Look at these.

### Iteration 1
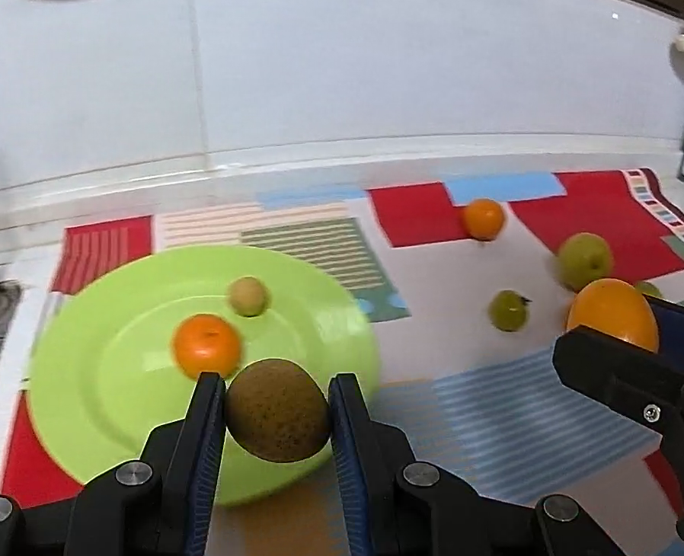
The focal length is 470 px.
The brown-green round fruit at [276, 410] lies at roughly 10.9cm from the camera.

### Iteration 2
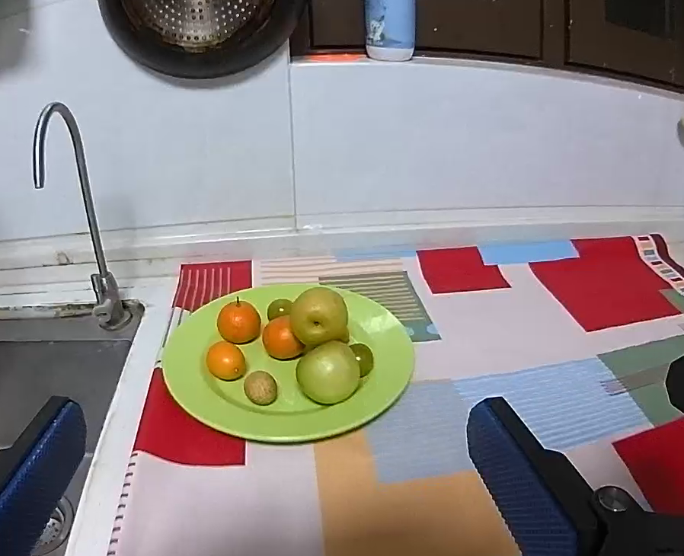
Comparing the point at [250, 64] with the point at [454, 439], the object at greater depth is the point at [250, 64].
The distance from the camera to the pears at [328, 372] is 35.5cm.
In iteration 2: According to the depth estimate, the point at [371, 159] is 56.2cm from the camera.
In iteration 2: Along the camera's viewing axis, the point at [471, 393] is 39.0cm out.
